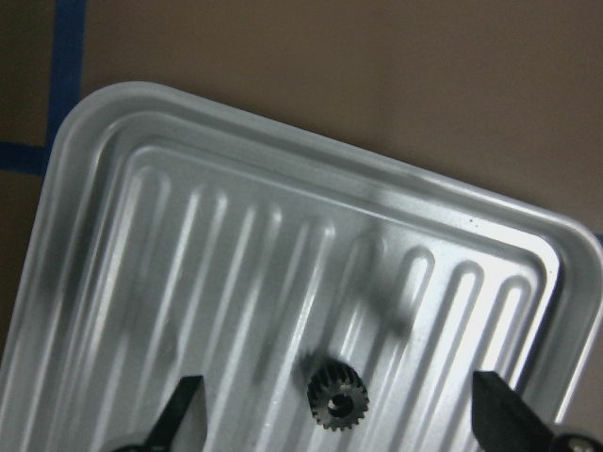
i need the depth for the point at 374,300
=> about 0.165 meters
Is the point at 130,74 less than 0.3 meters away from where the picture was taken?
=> yep
